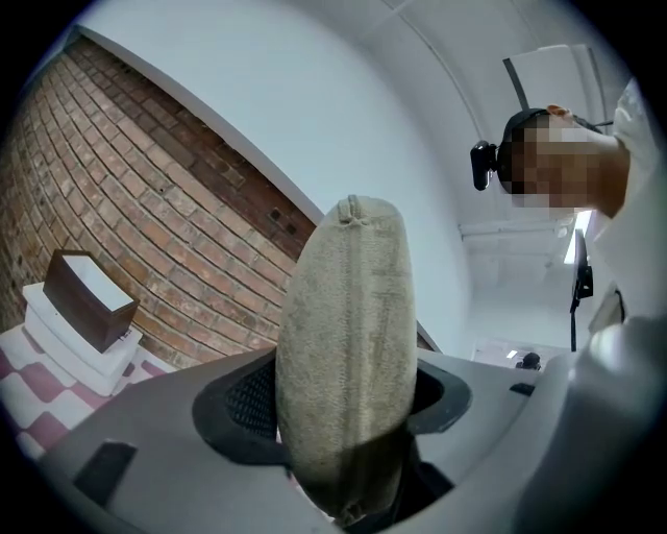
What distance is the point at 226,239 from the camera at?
43.6 centimetres

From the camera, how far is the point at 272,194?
51.6 centimetres

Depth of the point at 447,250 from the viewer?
115.8 centimetres

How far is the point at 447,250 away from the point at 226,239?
149.0 centimetres

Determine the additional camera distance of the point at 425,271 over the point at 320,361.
83.0 centimetres

